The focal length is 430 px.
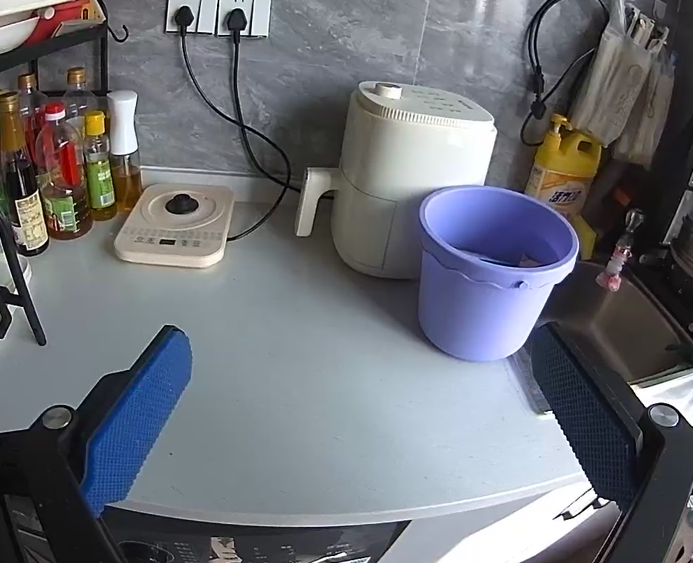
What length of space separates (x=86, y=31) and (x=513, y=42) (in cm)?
73.2

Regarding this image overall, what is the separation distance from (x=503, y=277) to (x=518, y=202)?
0.599ft

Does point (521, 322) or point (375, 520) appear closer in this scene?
point (375, 520)

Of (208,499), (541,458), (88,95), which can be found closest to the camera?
(208,499)

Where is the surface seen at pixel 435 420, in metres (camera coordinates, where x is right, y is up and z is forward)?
(0.095, -0.156, 0.451)

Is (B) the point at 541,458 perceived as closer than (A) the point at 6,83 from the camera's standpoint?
Yes

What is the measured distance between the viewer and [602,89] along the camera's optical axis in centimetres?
64.7

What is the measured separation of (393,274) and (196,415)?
1.135ft

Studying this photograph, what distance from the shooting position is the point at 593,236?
0.740 meters

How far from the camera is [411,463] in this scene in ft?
1.328

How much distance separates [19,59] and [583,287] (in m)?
1.016

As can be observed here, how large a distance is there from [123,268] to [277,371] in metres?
0.286

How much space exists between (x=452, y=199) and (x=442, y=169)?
42mm

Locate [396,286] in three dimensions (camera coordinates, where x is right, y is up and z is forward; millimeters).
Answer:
(73, -8, 635)

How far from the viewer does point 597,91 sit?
65.1 centimetres

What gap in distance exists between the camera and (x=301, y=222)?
65.6cm

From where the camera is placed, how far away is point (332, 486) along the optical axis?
14.78 inches

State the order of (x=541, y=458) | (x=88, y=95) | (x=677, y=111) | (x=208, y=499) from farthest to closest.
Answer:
(x=677, y=111) → (x=88, y=95) → (x=541, y=458) → (x=208, y=499)

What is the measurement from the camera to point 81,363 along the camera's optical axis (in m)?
0.426

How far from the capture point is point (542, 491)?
1.303ft

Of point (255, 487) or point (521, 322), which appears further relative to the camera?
point (521, 322)

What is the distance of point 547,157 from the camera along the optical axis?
725 millimetres

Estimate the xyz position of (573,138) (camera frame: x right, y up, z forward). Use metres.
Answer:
(0.440, 0.262, 0.711)
